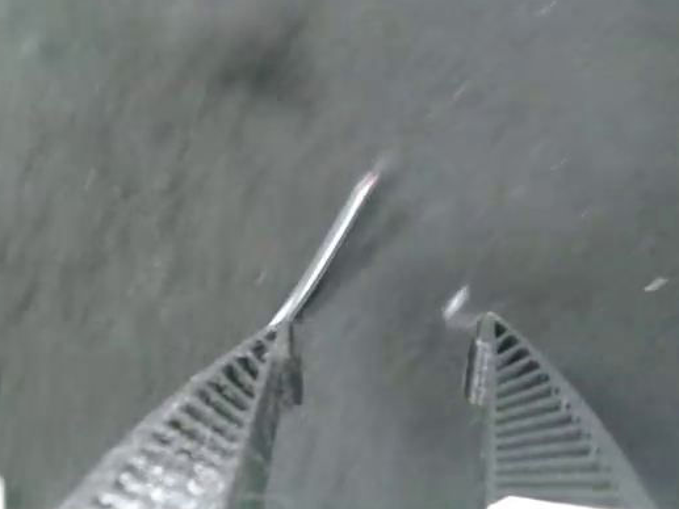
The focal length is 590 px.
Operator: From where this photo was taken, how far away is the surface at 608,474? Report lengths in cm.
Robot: approx. 8.7 centimeters
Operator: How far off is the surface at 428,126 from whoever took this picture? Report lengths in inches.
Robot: approx. 6.3 inches
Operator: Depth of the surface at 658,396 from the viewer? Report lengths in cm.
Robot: approx. 13.9 centimeters
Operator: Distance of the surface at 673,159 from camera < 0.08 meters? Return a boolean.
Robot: false
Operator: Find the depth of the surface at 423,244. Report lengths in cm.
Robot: approx. 15.4 centimeters
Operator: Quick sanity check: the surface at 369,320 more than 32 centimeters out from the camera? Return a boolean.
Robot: false
